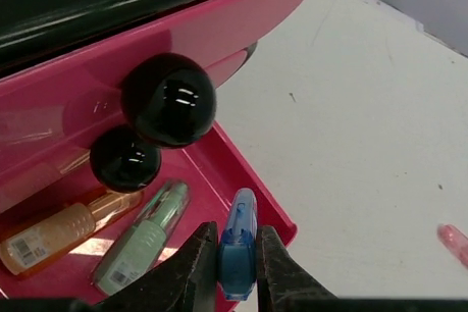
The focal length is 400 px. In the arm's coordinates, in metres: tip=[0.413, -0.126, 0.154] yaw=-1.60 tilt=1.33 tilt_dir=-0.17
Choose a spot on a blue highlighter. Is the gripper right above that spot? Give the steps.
Blue highlighter: pixel (236, 259)
Spot straight below the gripper: (238, 234)
Gap right in the image ≈ -0.010 m
Gap up in the image ≈ -0.014 m
Image right, in the arm's axes = (cos(yaw), sin(yaw)) = (cos(-1.60), sin(-1.60)) = (-0.029, -1.000)
Image up, in the arm's axes = (-sin(yaw), cos(yaw)) = (1.000, -0.029)
Move = gap right * image right + gap up * image up = -0.010 * (-0.029, -1.000) + (-0.014) * (1.000, -0.029) = (-0.014, 0.010) m
Goal = tip + move = (0.413, -0.126) + (-0.014, 0.010) = (0.399, -0.116) m
Length of the move = sqrt((-0.014)^2 + 0.010^2) = 0.017 m
Lined up (within 0.02 m)? 0.017 < 0.02, so yes
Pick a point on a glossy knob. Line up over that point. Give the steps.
Glossy knob: pixel (168, 93)
Spot straight below the gripper: (238, 234)
Gap right in the image ≈ -0.040 m
Gap up in the image ≈ 0.031 m
Image right, in the arm's axes = (cos(yaw), sin(yaw)) = (cos(-1.60), sin(-1.60)) = (-0.029, -1.000)
Image up, in the arm's axes = (-sin(yaw), cos(yaw)) = (1.000, -0.029)
Move = gap right * image right + gap up * image up = -0.040 * (-0.029, -1.000) + 0.031 * (1.000, -0.029) = (0.032, 0.039) m
Goal = tip + move = (0.413, -0.126) + (0.032, 0.039) = (0.445, -0.087) m
Length of the move = sqrt(0.032^2 + 0.039^2) = 0.050 m
Already lined up (within 0.02 m)? 0.050 >= 0.02, so no
